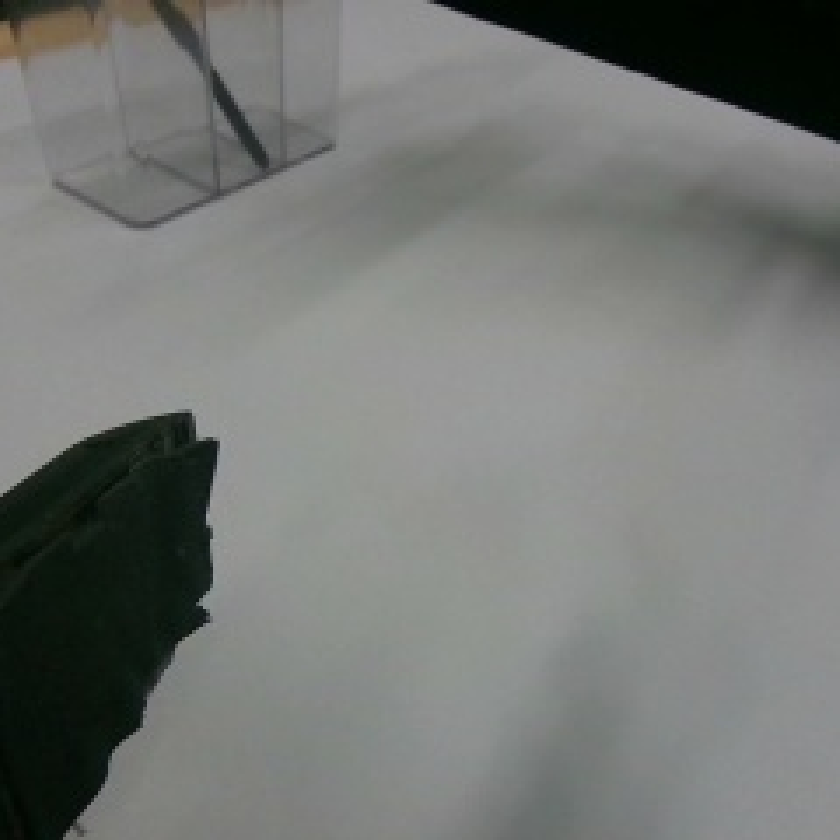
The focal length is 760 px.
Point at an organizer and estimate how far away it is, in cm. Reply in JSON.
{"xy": [183, 96], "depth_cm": 30.2}
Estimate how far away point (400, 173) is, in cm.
38.6
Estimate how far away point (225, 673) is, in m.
0.186
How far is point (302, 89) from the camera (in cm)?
35.4
